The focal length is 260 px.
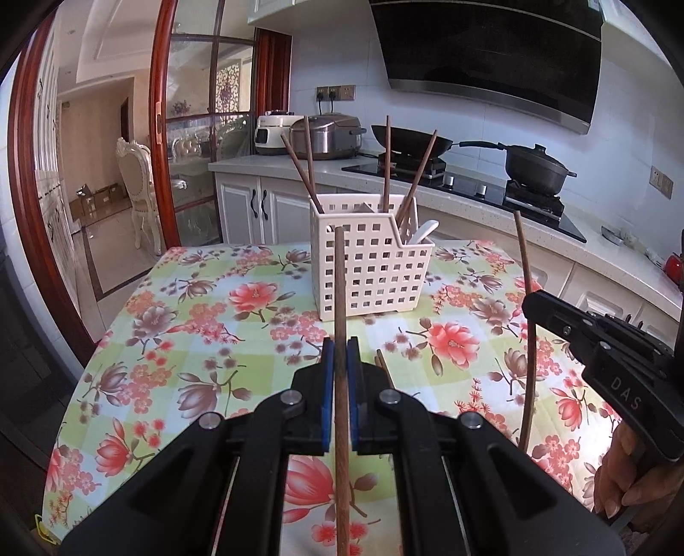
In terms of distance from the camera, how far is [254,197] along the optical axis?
3.482 feet

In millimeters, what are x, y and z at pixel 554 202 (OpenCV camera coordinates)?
(673, -250, 603)

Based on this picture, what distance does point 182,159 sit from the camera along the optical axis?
112.6 cm

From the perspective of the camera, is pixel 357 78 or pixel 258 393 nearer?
pixel 258 393

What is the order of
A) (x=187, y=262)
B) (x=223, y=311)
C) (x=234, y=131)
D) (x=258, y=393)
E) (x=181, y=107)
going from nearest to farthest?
(x=258, y=393) < (x=223, y=311) < (x=187, y=262) < (x=181, y=107) < (x=234, y=131)

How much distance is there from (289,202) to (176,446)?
986 mm

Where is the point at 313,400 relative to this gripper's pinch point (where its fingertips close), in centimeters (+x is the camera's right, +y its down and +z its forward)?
(-0.8, 0.3, -5.3)

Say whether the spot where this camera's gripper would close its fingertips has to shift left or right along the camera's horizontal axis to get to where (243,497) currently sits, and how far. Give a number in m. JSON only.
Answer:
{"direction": "left", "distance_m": 0.020}

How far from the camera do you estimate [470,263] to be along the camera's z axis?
0.518m

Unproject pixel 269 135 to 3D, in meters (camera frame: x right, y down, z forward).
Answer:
(-0.364, -0.744, 1.172)

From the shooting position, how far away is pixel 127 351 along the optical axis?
0.264 metres

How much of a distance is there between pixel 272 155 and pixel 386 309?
1.224 metres

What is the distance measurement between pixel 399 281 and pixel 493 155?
1023 millimetres

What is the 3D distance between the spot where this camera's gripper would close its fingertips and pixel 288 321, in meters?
0.228

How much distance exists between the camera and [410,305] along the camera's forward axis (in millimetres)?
368

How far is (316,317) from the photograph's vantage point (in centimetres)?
35.7

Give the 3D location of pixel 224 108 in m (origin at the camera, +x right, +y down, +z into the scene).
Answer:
(-0.689, -1.016, 1.202)

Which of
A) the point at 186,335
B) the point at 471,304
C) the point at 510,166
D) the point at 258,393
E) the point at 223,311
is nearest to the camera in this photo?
the point at 258,393

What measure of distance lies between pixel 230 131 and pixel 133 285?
4.437ft

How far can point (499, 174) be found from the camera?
0.961m

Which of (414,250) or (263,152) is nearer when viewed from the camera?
(414,250)

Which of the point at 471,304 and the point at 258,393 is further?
the point at 471,304

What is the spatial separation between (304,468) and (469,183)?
943 millimetres

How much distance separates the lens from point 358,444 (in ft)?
0.208

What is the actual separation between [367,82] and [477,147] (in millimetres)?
654

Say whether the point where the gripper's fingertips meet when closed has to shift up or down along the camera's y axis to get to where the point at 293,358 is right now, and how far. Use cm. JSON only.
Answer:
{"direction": "down", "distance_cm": 5.5}

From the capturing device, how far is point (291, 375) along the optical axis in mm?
273
